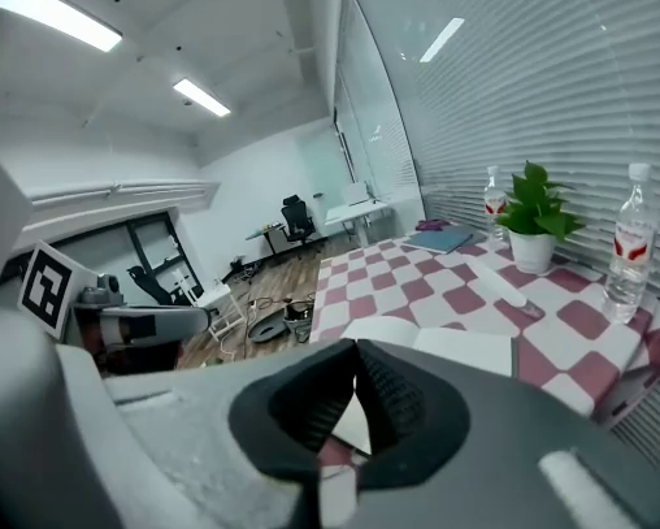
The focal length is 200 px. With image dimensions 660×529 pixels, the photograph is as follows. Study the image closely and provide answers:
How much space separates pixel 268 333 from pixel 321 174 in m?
3.094

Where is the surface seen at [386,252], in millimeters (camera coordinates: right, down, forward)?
(207, -41, 700)

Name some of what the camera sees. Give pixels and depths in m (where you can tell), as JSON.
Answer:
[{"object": "potted plant", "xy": [533, 216], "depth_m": 0.242}, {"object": "open notebook", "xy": [447, 350], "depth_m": 0.251}, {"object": "water bottle", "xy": [630, 252]}]

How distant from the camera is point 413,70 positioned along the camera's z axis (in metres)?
0.530

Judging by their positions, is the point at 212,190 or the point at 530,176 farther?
the point at 212,190

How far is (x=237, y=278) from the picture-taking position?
3.938m

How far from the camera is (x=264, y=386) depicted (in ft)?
0.199

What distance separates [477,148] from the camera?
1.438 feet

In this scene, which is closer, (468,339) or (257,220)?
(468,339)

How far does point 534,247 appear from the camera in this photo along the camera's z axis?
26.1cm

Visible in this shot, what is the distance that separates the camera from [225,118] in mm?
3332

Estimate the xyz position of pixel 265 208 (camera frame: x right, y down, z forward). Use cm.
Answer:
(-135.5, -113.6, 393.9)

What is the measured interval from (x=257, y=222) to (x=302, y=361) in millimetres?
4342

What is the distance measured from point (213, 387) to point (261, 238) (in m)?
4.385

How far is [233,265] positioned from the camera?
4.244 meters

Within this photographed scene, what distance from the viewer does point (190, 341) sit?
2198mm

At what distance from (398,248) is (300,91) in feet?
14.044

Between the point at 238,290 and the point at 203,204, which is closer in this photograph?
the point at 238,290
